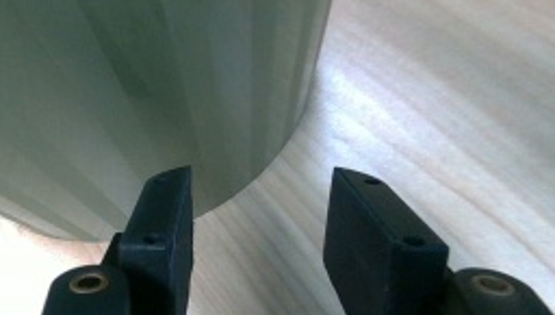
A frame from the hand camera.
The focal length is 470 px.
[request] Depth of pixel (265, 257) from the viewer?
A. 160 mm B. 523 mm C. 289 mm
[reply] A.
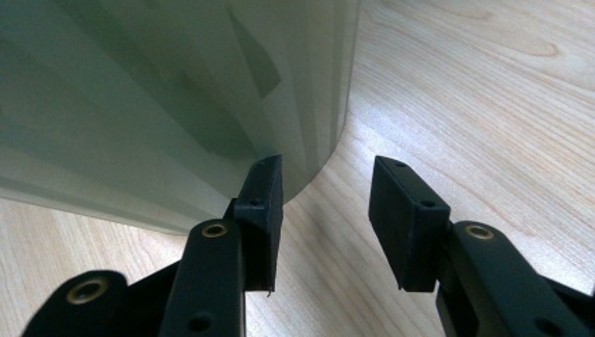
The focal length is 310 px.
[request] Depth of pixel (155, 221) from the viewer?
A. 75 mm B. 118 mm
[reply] B.
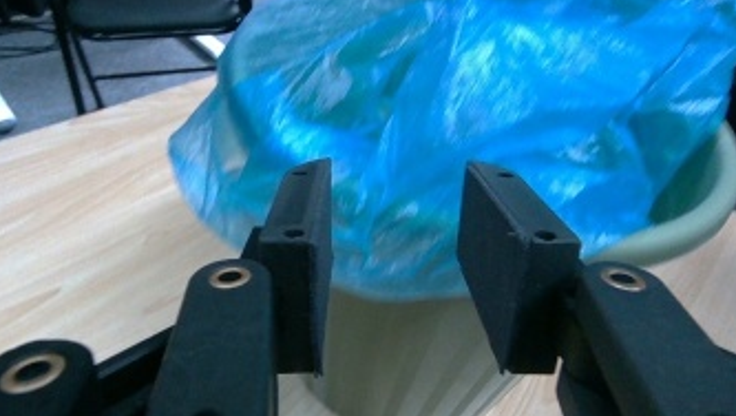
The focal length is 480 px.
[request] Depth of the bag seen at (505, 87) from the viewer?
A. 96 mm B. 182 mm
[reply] B.
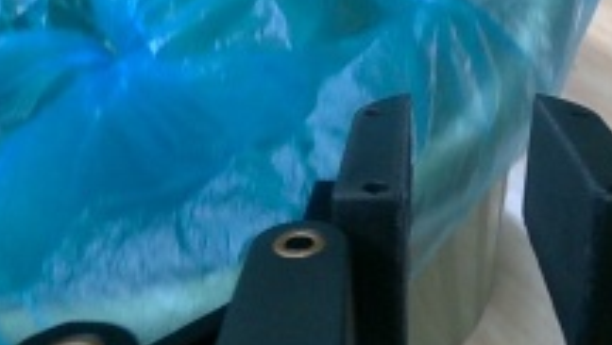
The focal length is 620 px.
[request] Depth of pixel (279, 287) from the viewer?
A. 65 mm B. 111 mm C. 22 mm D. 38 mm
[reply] A.
